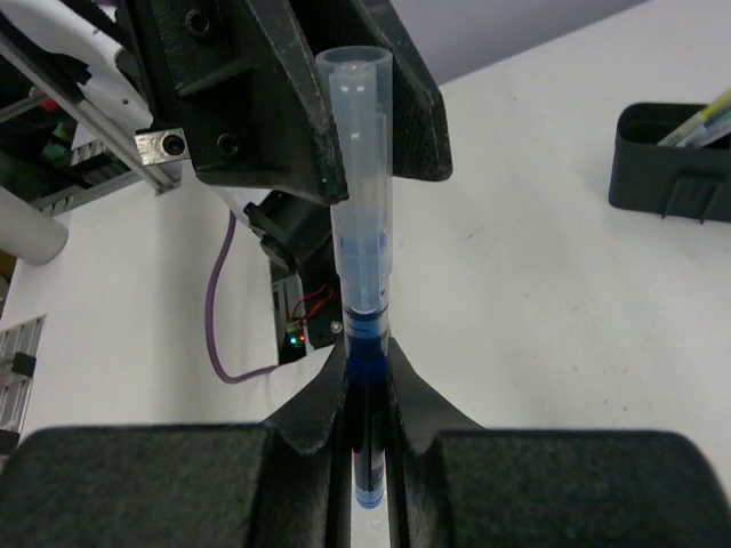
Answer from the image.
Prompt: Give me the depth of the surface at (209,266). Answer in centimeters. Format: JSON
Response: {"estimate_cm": 61.5}

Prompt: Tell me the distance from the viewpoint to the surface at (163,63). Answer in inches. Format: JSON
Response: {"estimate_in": 4.8}

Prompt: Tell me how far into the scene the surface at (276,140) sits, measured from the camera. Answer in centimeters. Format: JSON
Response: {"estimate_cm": 9.5}

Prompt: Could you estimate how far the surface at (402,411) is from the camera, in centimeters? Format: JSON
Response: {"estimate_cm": 8.7}

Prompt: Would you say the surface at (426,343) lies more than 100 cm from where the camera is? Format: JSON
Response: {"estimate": false}

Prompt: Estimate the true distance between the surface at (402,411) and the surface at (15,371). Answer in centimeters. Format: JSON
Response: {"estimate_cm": 73.9}

